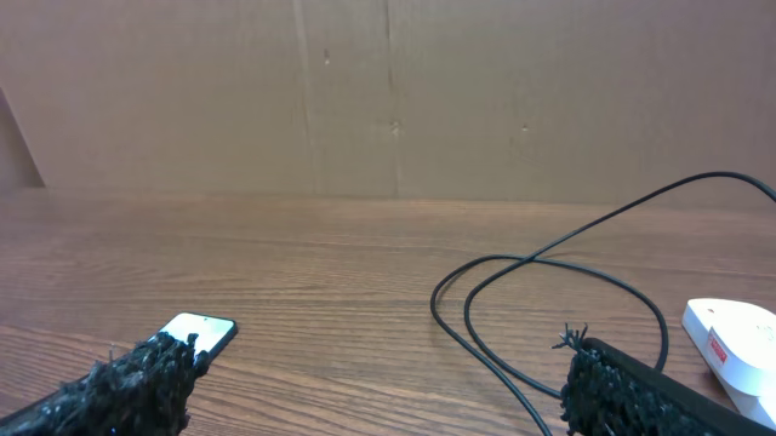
lateral gap from the jaws to the phone at (216, 328) (mm; positive means right)	-163
the phone at (216, 328) depth along approach from the fingertips (mm)	224
